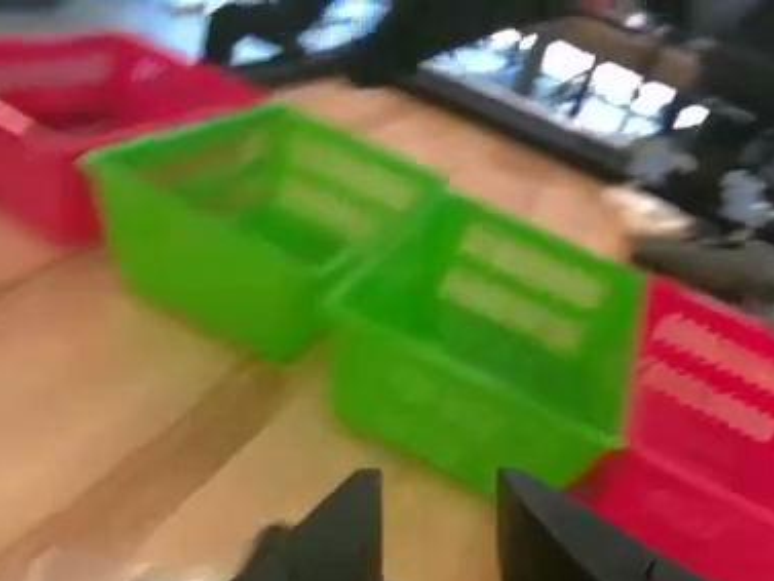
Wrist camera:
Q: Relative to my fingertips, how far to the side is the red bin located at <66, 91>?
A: 0.197m left to line up with the red bin located at <66, 91>.
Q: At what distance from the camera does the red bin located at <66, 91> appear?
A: Its depth is about 0.381m.
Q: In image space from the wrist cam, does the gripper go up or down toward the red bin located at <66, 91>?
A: Shift up.
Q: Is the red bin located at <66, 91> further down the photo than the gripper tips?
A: No.
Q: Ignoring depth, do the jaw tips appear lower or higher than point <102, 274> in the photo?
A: In the photo, the jaw tips appear lower than point <102, 274>.
